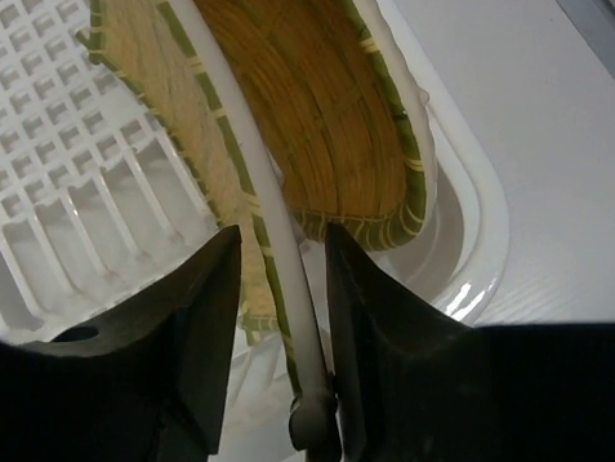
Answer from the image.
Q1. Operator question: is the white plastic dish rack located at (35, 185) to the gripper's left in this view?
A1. yep

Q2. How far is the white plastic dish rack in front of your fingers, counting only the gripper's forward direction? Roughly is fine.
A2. ~5 inches

